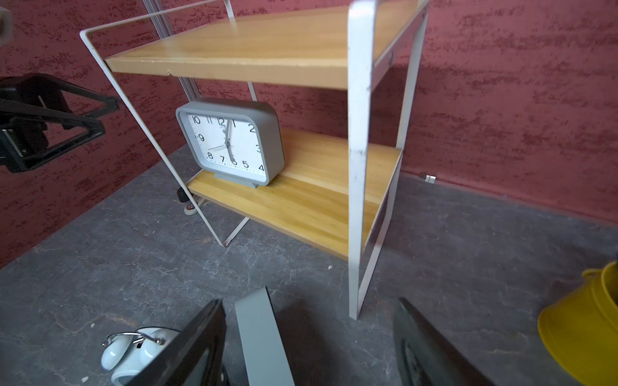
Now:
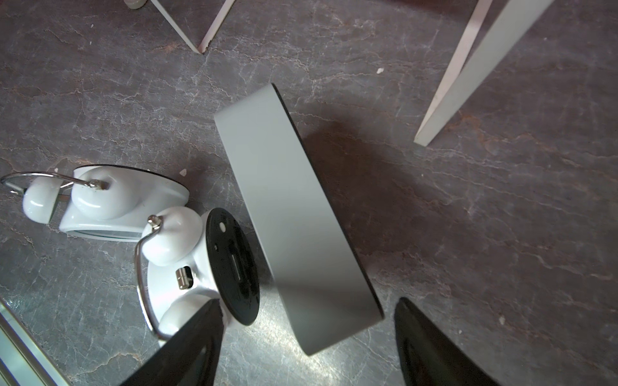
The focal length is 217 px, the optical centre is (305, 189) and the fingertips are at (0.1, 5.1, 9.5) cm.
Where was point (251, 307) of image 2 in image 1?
out of view
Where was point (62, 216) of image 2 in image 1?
[121, 363]
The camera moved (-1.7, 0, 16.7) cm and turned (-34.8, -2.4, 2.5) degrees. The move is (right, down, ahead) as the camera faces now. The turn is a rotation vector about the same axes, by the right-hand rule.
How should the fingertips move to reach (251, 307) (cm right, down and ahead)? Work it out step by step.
In image 1: out of view, so can't triangulate
Estimated depth ≈ 16.5 cm
Right of the camera ≈ -4.1 cm
Down from the camera ≈ 8.4 cm
From the fingertips = (right, down, depth) - fingertips = (-4.1, 8.4, 16.5) - (0.1, 5.1, 9.5) = (-4.2, 3.3, 7.0) cm
Between the fingers? no
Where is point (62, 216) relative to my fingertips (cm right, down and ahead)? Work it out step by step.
In image 1: (121, 363)
Lens distortion: small
Without the rotation = (121, 363) rotated by (34.8, 2.4, -2.5) degrees = (177, 207)
Disparity in x = 177 - 62 = 115 px
Pixels from centre = 177 - 305 = -128 px
Depth = (focal length · move right - pixels from centre · move ahead) / disparity = (217 · (-1.7) - (-128) · 16.7) / 115 = (-368.9 - (-2137.6)) / 115 = 1768.7 / 115 = 15.4 cm
Right of the camera = (x - centre x) · depth / focal length = (62 - 305) · 15.4 / 217 = -17.2 cm
Down from the camera = (y - centre y) · depth / focal length = (216 - 189) · 15.4 / 217 = 1.9 cm
From the fingertips = (right, down, depth) - fingertips = (-17.2, 1.9, 15.4) - (0.1, 5.1, 9.5) = (-17.3, -3.2, 5.9) cm
Between the fingers? no
